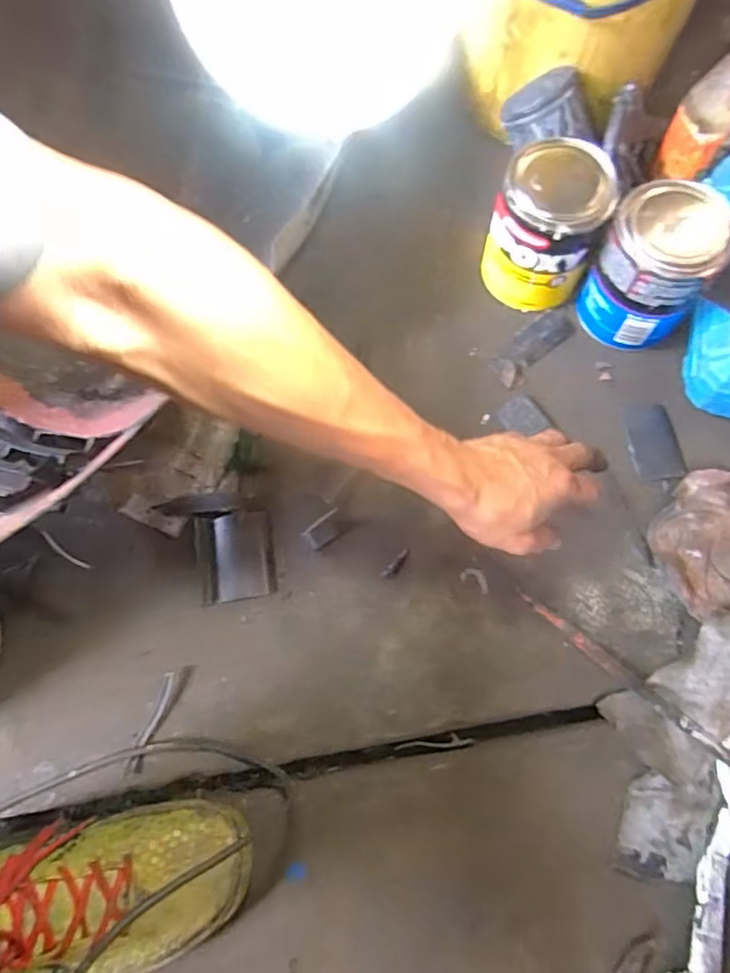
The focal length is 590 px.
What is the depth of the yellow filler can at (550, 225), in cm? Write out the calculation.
Edge pixels: (588, 141), (505, 306)
Actual size: about 18.3 cm
Size in the image = sqrt((588 - 505)^2 + (306 - 141)^2) = 185 px
Depth = focal length * actual size / size in the image = 590 * 18.3 / 185 = 58.4 cm
